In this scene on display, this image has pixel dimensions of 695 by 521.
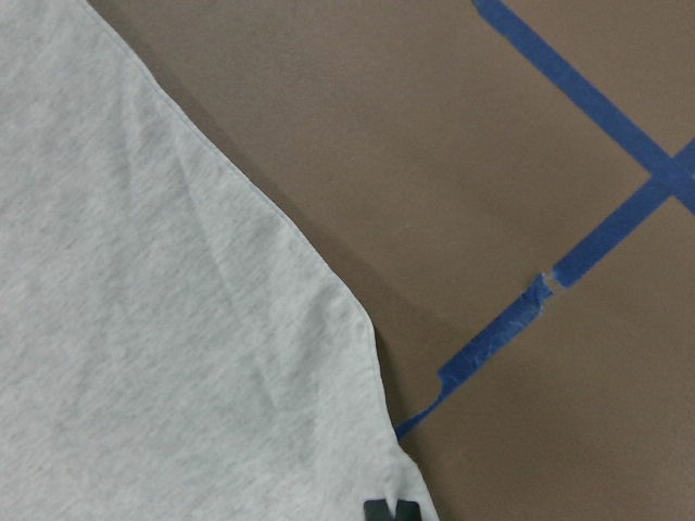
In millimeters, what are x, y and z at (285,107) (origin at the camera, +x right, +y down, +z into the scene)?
(-28, -66, 220)

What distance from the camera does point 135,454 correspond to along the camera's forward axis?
214 millimetres

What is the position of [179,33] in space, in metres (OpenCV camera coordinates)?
(-0.078, -0.104, 0.231)

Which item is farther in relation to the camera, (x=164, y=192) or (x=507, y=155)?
(x=164, y=192)

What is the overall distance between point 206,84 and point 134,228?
7.3 cm

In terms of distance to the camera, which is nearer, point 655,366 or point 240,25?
point 655,366

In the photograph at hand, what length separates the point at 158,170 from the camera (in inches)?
8.87

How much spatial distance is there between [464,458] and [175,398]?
0.12 m

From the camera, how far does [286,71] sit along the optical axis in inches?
8.72

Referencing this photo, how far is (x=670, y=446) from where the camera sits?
185mm

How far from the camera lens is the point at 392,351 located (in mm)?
203

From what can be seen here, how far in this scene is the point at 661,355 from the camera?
0.19 meters

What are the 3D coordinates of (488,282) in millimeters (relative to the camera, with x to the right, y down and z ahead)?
(55, 10, 200)

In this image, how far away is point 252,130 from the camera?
0.726 ft

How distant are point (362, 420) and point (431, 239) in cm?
7.7

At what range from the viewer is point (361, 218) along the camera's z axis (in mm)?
210

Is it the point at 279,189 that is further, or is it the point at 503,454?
the point at 279,189

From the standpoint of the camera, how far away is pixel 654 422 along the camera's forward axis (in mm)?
187

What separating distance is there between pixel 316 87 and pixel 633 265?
148mm

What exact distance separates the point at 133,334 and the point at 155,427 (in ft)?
0.13

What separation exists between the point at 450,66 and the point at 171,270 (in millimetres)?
148
